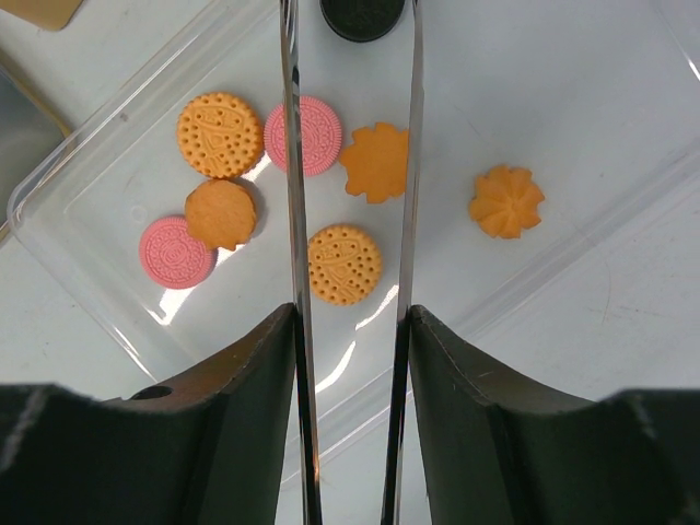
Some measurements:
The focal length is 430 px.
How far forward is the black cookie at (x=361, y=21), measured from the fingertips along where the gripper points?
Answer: around 6.5 inches
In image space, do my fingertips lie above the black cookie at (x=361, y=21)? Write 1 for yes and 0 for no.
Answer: 0
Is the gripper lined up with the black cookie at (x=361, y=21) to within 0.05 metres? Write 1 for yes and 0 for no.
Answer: 1
